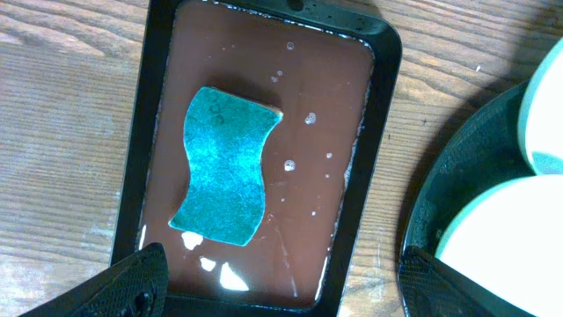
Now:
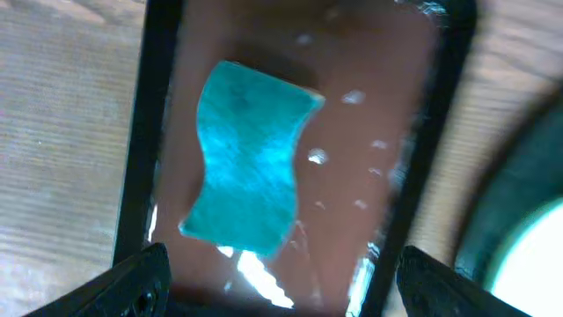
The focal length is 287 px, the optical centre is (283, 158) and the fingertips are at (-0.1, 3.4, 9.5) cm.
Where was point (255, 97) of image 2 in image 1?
[230, 114]
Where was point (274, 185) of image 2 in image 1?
[248, 186]
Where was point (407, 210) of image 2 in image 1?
[358, 205]
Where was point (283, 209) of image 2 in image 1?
[256, 205]
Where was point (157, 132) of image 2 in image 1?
[150, 144]
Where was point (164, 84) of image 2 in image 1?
[156, 104]
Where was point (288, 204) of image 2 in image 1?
[260, 202]
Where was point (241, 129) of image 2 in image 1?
[219, 140]
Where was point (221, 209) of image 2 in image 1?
[204, 207]
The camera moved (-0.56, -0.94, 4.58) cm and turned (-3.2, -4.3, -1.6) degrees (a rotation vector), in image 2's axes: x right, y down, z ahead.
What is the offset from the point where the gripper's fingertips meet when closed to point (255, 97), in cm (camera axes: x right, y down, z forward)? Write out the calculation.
In image 1: (230, 114)
Lens distortion: small
Without the rotation = (230, 114) rotated by (3.2, 4.3, 1.6) degrees = (253, 97)
Disparity in x = 253 − 255 = -2 px, too small to triangulate
Depth by eye ≈ 17.0 cm
Right of the camera = (x − centre x) × depth ÷ focal length = (255 − 283) × 17.0 ÷ 287 = -1.7 cm
Down from the camera = (y − centre y) × depth ÷ focal length = (97 − 158) × 17.0 ÷ 287 = -3.6 cm
Offset = (right, down, depth) − fingertips = (-1.7, -3.6, 17.0) − (-0.1, 3.4, 9.5) = (-1.6, -7.0, 7.5) cm
Between the fingers? no
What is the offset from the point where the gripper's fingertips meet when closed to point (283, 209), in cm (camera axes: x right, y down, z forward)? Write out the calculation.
In image 1: (256, 205)
Lens distortion: small
Without the rotation = (256, 205) rotated by (3.2, 4.3, 1.6) degrees = (277, 188)
Disparity in y = 188 − 209 = -21 px
Pixels from centre = 188 − 158 = 30 px
Depth = (focal length × move down − pixels from centre × move ahead) ÷ disparity = (287 × (-0.94) − 30 × 4.58) ÷ (-21) = (-269.78 − 137.4) ÷ (-21) = -407.18 ÷ (-21) = 19.4 cm
Right of the camera = (x − centre x) × depth ÷ focal length = (283 − 283) × 19.4 ÷ 287 = 0.0 cm
Down from the camera = (y − centre y) × depth ÷ focal length = (209 − 158) × 19.4 ÷ 287 = 3.4 cm
Offset = (right, down, depth) − fingertips = (0.0, 3.4, 19.4) − (-0.1, 3.4, 9.5) = (0.1, 0.0, 9.9) cm
Between the fingers? no
